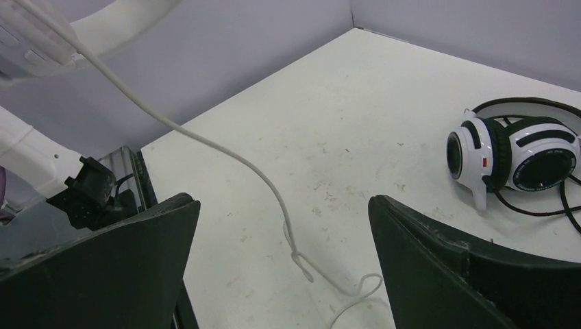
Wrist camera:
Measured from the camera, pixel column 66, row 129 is 68.2 centimeters away.
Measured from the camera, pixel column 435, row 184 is 44.5 centimeters away.
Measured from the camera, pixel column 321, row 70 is 77.4 centimeters away.
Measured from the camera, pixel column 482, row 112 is 47.5 centimeters away.
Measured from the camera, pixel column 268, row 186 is 53.7 centimeters away.
